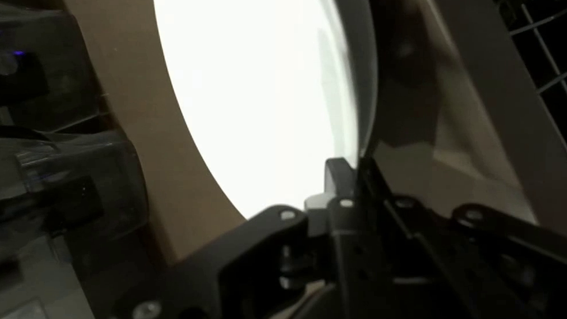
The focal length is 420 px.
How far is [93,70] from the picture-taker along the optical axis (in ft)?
1.858

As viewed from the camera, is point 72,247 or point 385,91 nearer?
point 385,91

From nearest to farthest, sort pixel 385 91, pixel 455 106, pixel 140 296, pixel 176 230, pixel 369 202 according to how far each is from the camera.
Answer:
pixel 140 296 → pixel 369 202 → pixel 455 106 → pixel 385 91 → pixel 176 230

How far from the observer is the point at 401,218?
12.2 centimetres

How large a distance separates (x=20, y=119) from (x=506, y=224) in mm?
605

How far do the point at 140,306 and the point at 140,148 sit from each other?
0.468 metres

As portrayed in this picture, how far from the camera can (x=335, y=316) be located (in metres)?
0.084

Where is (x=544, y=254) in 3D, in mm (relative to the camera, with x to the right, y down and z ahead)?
(64, 23, 105)

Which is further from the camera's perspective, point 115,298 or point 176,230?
point 115,298

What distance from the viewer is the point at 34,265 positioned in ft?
1.744

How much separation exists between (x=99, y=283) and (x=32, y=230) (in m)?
0.177

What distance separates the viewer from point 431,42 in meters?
0.164

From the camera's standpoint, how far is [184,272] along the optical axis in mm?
97

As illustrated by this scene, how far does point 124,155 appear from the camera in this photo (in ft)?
1.772

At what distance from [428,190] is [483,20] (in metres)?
0.075

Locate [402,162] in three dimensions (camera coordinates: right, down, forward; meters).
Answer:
(0.054, 0.001, 0.194)

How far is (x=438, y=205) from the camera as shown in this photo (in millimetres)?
188

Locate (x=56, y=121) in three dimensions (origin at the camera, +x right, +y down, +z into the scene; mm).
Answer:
(-316, -53, 582)

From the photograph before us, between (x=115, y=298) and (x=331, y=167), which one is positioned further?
(x=115, y=298)

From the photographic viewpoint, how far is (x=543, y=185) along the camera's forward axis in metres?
0.166

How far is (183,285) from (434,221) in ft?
0.236

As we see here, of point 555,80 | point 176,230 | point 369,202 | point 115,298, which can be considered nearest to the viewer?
point 369,202

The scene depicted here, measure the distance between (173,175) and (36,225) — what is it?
19.2cm
